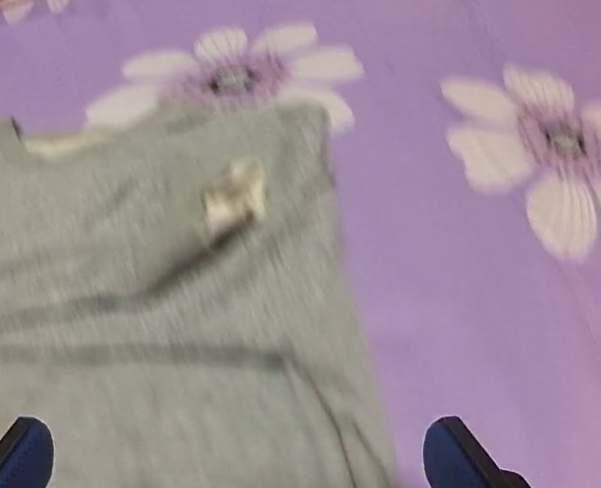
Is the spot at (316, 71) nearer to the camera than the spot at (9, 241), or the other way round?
spot at (9, 241)
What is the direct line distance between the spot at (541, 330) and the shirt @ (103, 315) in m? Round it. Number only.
0.22
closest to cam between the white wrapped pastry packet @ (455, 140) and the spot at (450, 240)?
not found
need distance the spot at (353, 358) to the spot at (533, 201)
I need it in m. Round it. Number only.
0.18
